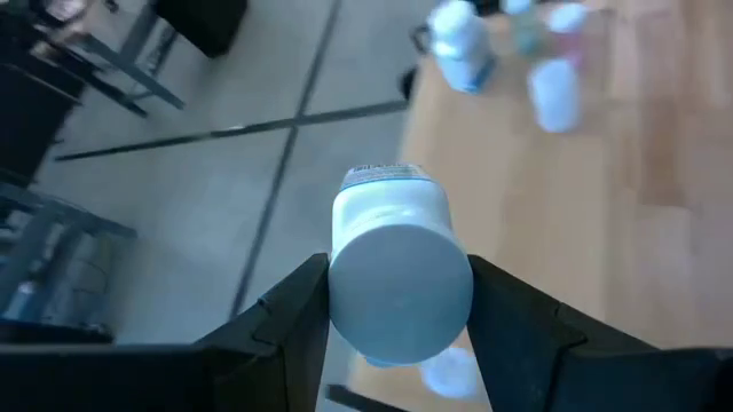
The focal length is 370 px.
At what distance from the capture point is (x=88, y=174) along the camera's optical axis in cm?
345.9

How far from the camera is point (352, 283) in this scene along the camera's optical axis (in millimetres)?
94

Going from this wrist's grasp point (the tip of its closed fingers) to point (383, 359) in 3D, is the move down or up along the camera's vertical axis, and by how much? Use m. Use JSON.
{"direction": "down", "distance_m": 0.021}

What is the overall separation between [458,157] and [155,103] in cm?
370.2

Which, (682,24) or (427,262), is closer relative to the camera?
(427,262)

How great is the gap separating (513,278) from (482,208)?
0.258 metres

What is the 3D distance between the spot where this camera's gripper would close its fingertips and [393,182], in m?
0.027

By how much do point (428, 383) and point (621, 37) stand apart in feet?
1.704

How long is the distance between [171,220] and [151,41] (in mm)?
1792

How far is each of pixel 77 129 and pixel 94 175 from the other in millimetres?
1136

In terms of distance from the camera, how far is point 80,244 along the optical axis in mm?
2577

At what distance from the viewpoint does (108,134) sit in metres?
3.563

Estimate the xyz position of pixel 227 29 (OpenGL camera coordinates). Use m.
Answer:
(-1.144, 1.455, -2.972)

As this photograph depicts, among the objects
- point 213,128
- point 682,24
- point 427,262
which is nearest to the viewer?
point 427,262

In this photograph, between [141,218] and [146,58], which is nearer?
[141,218]

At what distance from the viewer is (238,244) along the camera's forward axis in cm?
201.4

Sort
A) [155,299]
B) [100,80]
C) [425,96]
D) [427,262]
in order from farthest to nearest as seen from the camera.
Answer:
[100,80], [155,299], [425,96], [427,262]

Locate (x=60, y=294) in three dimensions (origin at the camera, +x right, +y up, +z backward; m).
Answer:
(-1.958, -0.542, -2.324)

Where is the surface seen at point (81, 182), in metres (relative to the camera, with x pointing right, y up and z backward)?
(-2.717, 0.253, -3.471)

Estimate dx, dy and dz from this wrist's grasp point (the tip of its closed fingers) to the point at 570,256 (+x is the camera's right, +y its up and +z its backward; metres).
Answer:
(0.146, -0.018, -0.175)

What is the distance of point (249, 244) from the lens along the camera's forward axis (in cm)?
197.2

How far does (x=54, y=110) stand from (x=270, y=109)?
273.4 centimetres

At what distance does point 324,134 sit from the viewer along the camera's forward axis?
2.042 m

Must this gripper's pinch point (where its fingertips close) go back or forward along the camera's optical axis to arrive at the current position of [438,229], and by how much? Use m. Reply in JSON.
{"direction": "back", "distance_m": 0.017}

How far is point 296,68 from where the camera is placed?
244.0 cm

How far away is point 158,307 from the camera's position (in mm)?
2132

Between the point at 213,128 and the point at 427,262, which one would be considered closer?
the point at 427,262
